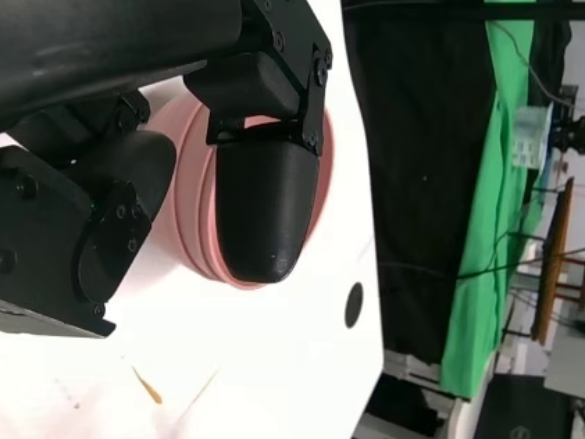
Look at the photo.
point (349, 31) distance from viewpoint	83.5 centimeters
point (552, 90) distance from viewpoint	120.7 centimeters
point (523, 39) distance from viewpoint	87.5 centimeters
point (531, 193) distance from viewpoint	139.0 centimeters
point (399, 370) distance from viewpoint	131.2 centimeters
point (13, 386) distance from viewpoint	27.7 centimeters
